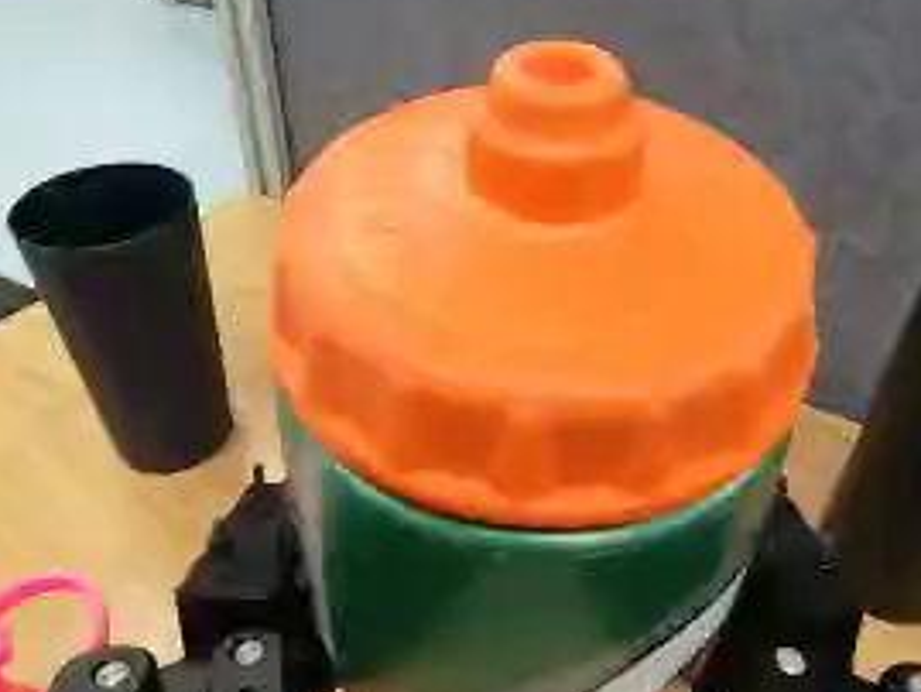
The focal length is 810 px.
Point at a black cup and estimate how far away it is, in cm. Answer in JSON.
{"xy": [155, 405], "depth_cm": 46.1}
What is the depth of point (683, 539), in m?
0.084
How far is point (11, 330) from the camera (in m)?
0.596
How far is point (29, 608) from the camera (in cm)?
42.1
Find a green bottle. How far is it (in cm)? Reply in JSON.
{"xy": [542, 286], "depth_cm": 7.8}
